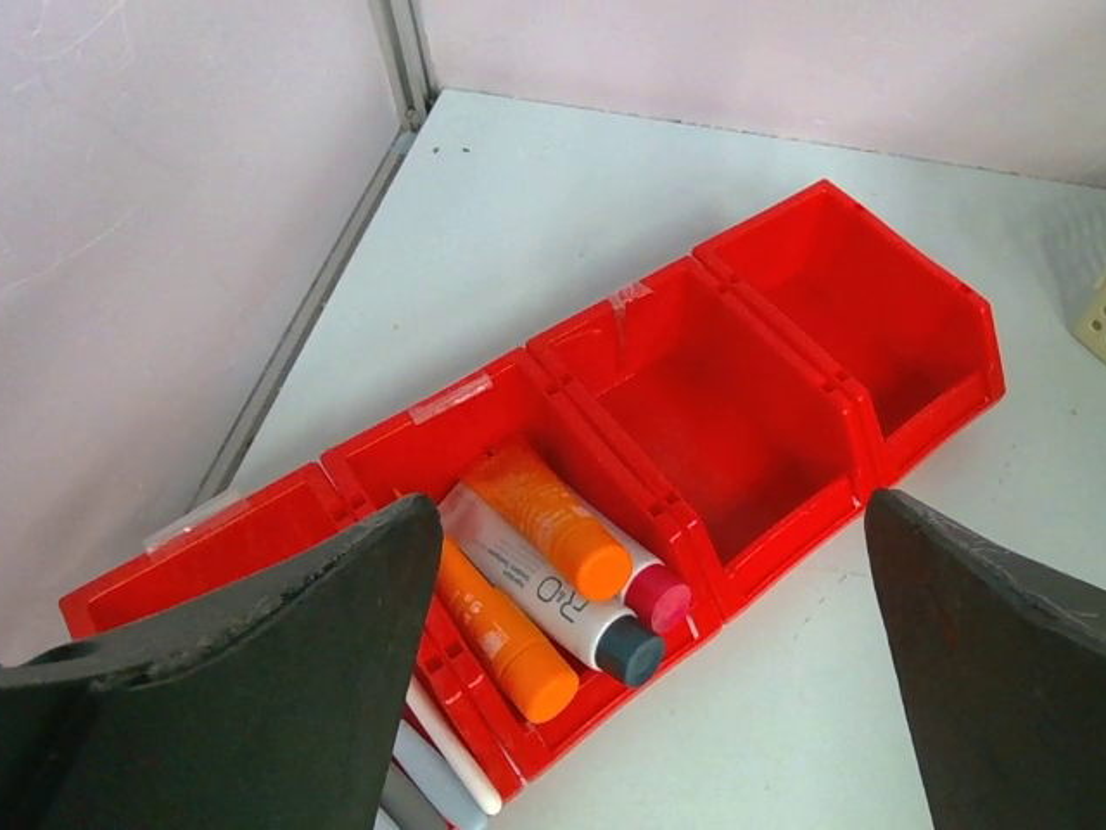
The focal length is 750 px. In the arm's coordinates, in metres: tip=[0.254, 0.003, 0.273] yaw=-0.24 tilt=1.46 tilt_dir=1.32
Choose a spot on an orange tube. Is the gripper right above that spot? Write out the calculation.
Orange tube: pixel (514, 479)
Going straight down, the gripper lands at: (635, 752)
Offset right in the image: about -0.067 m
Offset up in the image: about 0.127 m
Image right, in the arm's axes = (cos(yaw), sin(yaw)) = (cos(-0.24), sin(-0.24)) = (0.971, -0.238)
Image up, in the arm's axes = (-sin(yaw), cos(yaw)) = (0.238, 0.971)
Move = offset right * image right + offset up * image up = -0.067 * (0.971, -0.238) + 0.127 * (0.238, 0.971) = (-0.035, 0.139) m
Goal = tip + move = (0.254, 0.003) + (-0.035, 0.139) = (0.219, 0.142) m
Distance to move = sqrt((-0.035)^2 + 0.139^2) = 0.143 m
Lined up (within 0.02 m)? 0.143 >= 0.02, so no
